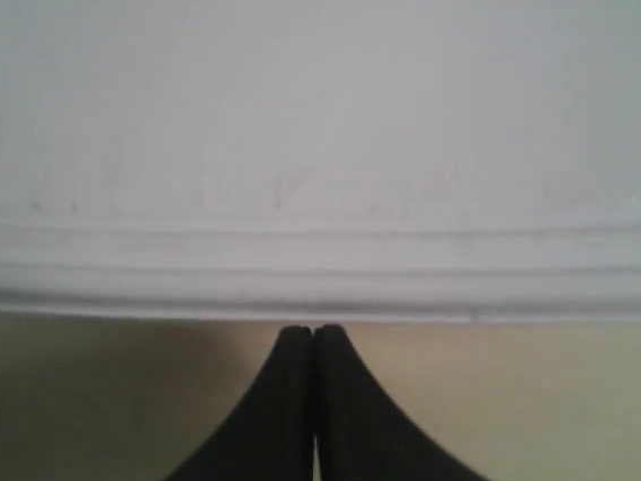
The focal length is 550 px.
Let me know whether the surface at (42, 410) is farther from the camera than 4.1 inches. yes
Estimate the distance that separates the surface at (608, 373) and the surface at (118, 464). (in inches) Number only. 4.6
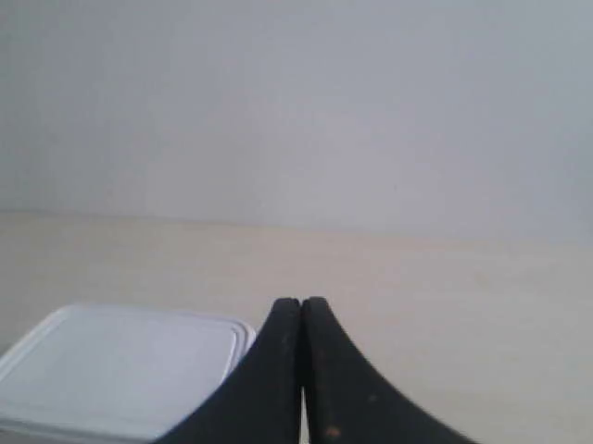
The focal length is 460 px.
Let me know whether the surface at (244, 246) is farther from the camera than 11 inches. yes
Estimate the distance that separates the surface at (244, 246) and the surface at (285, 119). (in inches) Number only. 7.2
